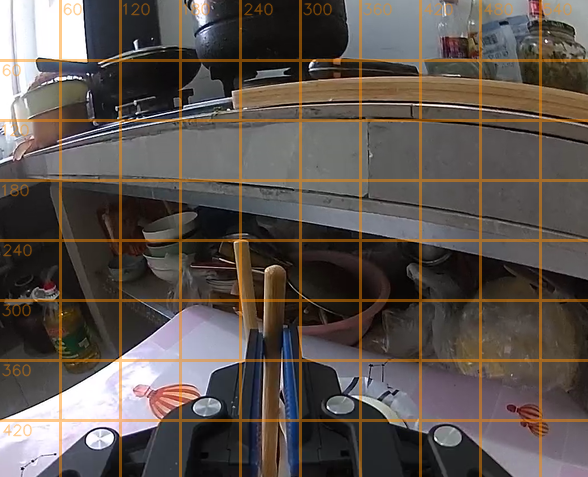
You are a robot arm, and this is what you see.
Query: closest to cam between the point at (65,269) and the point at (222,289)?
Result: point at (222,289)
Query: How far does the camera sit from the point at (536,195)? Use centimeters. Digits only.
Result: 16.9
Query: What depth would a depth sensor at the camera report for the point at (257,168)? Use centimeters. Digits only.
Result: 29.0
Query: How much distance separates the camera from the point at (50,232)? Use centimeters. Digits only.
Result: 136.3
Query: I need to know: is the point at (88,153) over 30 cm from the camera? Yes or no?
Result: Yes.
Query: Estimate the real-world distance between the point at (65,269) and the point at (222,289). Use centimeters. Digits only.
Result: 92.2
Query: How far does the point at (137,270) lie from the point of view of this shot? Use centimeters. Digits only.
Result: 87.3
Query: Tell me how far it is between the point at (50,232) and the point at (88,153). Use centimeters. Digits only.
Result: 119.8
